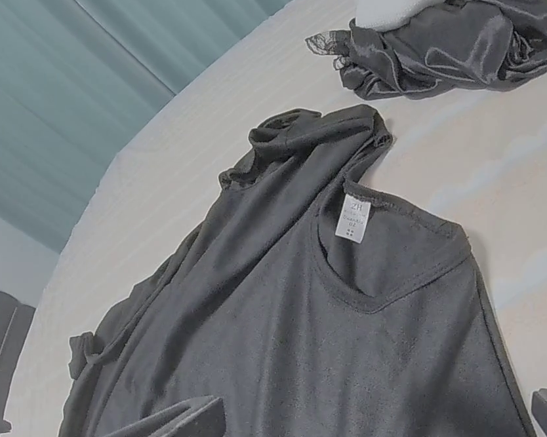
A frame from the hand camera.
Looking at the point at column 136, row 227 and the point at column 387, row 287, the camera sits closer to the point at column 387, row 287.
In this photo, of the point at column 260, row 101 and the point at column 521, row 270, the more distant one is the point at column 260, row 101.
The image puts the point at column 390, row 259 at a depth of 197 mm.
